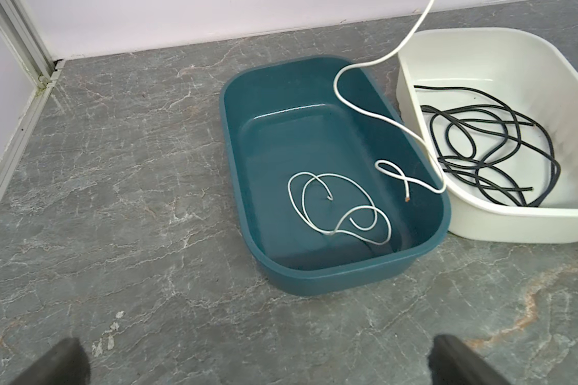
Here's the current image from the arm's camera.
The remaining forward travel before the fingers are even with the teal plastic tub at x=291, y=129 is 12.9 in.
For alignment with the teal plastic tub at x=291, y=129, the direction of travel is right.
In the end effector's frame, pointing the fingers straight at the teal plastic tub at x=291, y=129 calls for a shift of 2.1 in right and 2.6 in down.
